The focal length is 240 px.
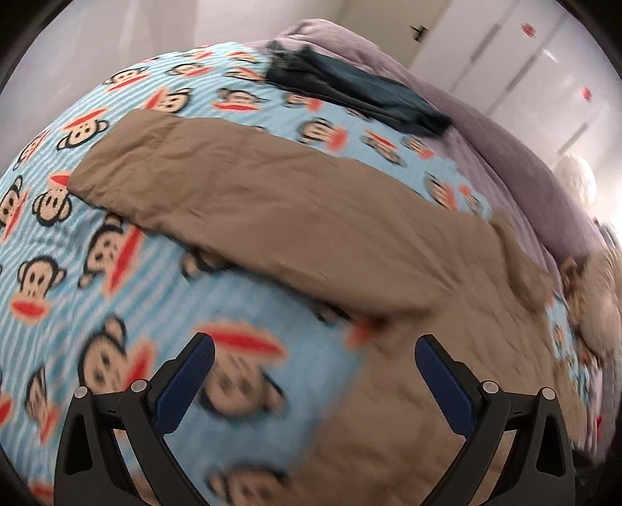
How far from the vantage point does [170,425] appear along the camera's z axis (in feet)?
0.20

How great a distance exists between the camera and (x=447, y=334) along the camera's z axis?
0.624 ft

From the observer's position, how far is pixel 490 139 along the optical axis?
0.52 m

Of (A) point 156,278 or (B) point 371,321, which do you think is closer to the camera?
(A) point 156,278

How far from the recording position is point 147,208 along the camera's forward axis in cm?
16.1

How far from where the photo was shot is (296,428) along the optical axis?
0.14 metres

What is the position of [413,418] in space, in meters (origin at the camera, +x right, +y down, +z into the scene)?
(0.075, 0.115, 0.143)

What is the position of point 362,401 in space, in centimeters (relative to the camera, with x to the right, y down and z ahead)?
(3.4, 9.2, 14.2)

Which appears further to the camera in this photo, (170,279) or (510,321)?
(510,321)

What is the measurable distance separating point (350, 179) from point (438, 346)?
0.582 ft

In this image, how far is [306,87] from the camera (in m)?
0.34

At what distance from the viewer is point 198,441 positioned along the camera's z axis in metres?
0.12

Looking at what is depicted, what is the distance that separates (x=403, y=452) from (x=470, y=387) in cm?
11.3

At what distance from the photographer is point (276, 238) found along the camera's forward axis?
6.92 inches

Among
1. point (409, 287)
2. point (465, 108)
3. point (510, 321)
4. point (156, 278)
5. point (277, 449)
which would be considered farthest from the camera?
point (465, 108)

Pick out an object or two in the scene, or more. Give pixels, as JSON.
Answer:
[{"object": "round beige cushion", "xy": [599, 296]}, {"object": "purple quilt", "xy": [525, 164]}]

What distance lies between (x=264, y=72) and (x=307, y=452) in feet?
1.71

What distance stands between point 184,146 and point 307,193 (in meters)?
0.13
